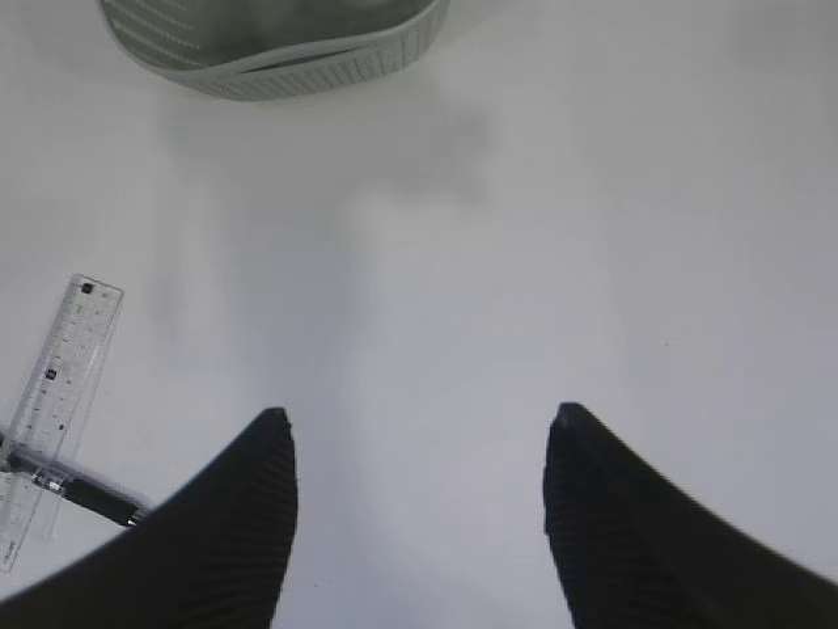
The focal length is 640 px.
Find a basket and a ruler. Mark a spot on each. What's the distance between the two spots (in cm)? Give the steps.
Basket: at (290, 54), depth: about 24.5 cm
Ruler: at (59, 395), depth: about 35.5 cm
Offset in the image plane: about 20.8 cm
Depth offset = 35.5 - 24.5 = 11.0 cm
Distance = sqrt(offset in the image plane^2 + depth offset^2) = sqrt(20.8^2 + 11.0^2) = 23.5 cm
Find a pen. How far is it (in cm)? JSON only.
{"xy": [85, 492], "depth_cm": 35.0}
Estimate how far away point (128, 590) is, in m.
0.066
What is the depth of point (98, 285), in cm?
35.5
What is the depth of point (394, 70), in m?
0.318
